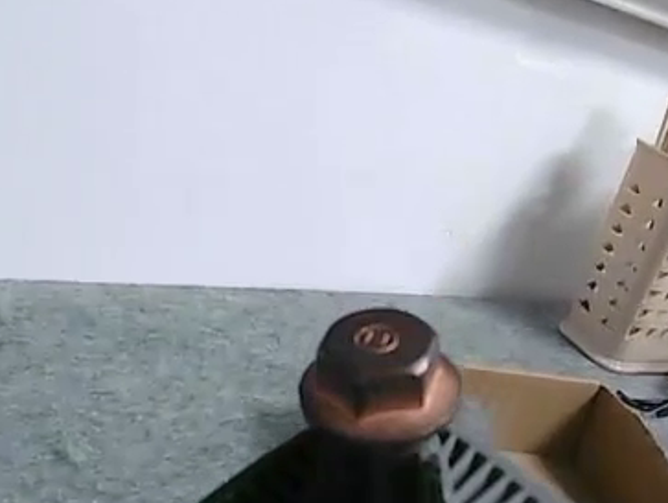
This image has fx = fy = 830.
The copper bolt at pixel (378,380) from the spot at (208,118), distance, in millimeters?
Approximately 392 millimeters.
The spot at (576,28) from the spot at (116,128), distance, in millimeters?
Approximately 330 millimeters.
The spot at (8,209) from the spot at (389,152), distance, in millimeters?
Approximately 235 millimeters.
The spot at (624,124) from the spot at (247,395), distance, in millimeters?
Approximately 404 millimeters.
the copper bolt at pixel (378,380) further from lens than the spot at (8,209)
Nope.
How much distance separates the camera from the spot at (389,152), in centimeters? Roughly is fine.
Approximately 56 centimeters.
